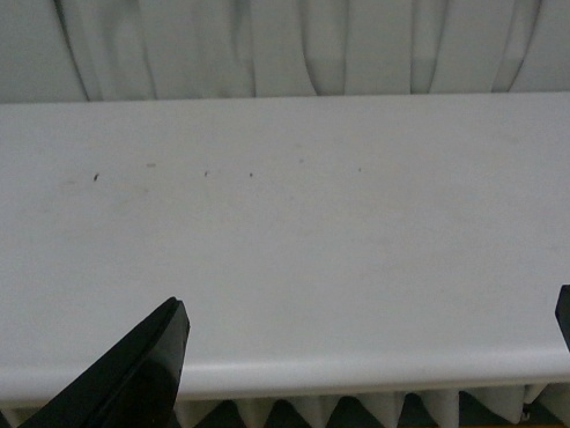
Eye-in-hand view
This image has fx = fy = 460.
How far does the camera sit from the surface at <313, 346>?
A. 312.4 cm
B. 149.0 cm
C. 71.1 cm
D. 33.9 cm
D
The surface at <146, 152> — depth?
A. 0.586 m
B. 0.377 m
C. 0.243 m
A
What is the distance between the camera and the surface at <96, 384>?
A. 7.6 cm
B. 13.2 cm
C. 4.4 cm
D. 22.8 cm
A
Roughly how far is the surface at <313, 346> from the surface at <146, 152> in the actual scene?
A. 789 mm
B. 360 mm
B
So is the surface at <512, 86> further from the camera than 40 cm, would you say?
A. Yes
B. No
A
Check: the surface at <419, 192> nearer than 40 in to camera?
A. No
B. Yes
B
